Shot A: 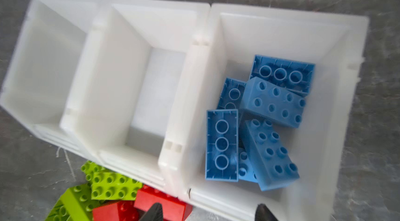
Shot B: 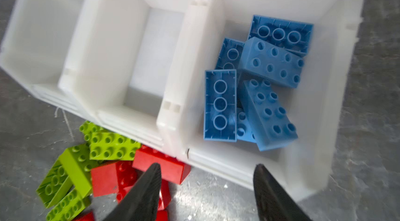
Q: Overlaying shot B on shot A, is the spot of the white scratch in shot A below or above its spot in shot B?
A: Below
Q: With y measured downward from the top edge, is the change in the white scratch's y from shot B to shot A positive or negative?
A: Positive
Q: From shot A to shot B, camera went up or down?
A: Down
